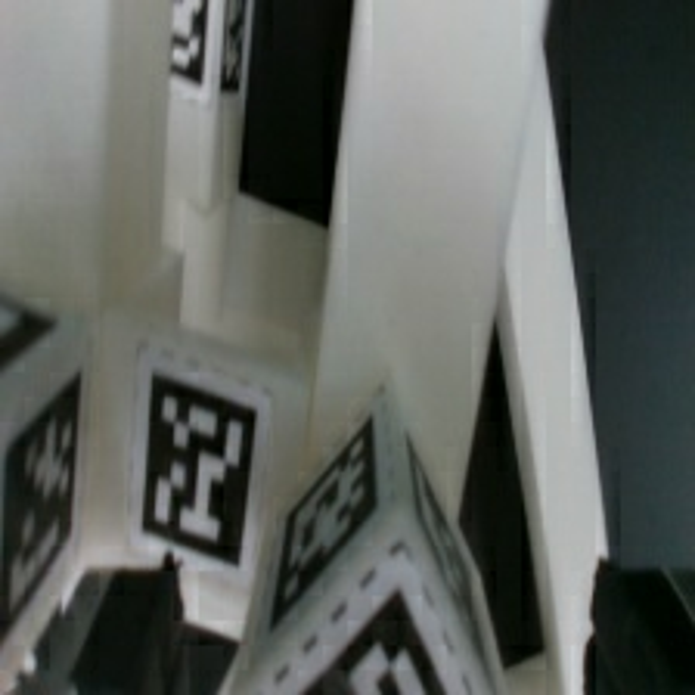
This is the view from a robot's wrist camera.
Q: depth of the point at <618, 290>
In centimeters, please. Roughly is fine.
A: 19 centimeters.
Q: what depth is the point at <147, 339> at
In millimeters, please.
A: 93 millimeters.
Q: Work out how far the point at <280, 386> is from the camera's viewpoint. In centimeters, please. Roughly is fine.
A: 9 centimeters.
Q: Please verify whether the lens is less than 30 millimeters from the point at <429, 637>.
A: No.
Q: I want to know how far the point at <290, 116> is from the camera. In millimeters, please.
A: 183 millimeters.
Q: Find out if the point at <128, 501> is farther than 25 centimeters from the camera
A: No.
